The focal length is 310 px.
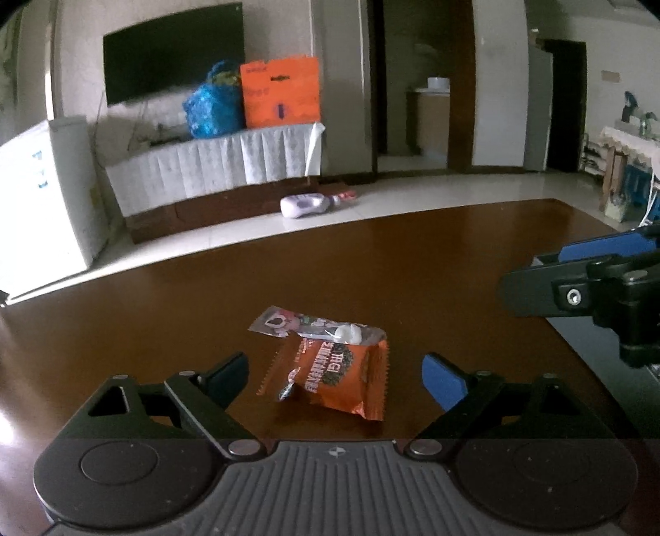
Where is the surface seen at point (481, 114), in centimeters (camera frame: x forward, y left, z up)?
(230.6, -133.3, 151.8)

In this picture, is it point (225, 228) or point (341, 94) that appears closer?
point (225, 228)

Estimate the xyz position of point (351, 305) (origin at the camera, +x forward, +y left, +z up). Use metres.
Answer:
(0.257, -0.013, -0.021)

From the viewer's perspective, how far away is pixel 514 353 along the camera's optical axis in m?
0.198

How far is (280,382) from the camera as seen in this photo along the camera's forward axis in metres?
0.174

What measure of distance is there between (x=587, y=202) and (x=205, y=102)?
3.147m

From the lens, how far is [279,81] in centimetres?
135.2

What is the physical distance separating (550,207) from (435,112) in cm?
301.9

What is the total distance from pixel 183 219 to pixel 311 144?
84.2 centimetres

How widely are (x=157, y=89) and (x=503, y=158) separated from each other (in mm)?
3084

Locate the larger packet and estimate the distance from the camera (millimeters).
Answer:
[334, 382], 163 millimeters

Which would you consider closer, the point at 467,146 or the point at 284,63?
the point at 284,63

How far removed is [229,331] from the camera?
23.4 cm

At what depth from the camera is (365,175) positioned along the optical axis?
2239mm

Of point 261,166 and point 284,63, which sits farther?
point 261,166

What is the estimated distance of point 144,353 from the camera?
21.2cm

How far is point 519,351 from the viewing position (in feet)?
0.653

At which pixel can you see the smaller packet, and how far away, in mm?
(318, 326), 228 mm

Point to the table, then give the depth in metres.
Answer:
[413, 255], 0.323 metres

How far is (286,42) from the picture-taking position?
5.155 feet
